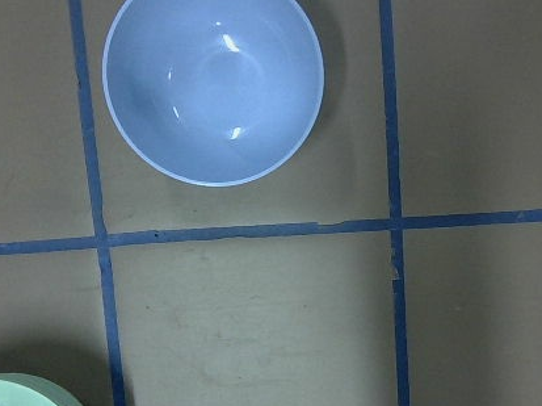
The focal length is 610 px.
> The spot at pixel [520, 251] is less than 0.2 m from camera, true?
no
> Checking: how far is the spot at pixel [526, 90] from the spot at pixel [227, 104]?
about 0.235 m
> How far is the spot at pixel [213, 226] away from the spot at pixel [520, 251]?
about 0.254 m
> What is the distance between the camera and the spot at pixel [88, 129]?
about 0.508 m
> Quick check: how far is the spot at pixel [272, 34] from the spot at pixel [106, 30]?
about 0.130 m
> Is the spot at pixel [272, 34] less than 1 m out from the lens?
yes
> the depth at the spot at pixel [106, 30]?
about 0.496 m
